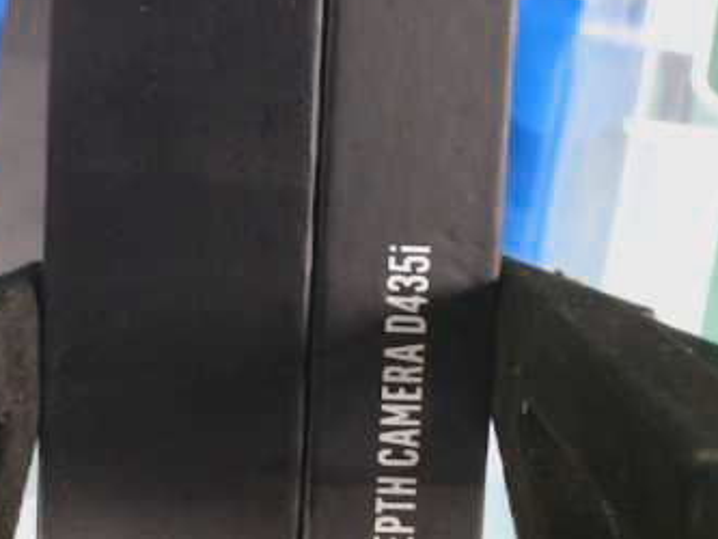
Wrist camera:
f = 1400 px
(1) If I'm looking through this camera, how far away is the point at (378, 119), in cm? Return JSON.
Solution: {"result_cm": 14}
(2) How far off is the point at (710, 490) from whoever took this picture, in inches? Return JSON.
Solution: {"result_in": 4}
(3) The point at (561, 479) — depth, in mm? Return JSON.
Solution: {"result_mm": 132}
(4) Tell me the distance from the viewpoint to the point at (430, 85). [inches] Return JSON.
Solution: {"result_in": 5}
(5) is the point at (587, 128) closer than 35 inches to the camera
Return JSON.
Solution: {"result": true}
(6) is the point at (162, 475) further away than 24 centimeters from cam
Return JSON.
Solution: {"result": false}
